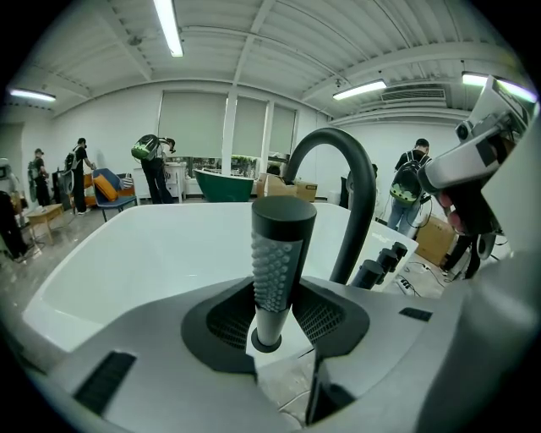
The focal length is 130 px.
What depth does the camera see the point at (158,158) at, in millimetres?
It's 1358mm away.

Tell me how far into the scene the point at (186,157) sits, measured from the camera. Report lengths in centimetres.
The point at (186,157) sits about 234.5cm away.

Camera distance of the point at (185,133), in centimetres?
I'd estimate 211.9cm.

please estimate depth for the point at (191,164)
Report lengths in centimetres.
Estimated at 246.0cm.

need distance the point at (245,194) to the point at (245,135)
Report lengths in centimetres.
That's roughly 142.1cm.

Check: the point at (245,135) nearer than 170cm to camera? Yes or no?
no

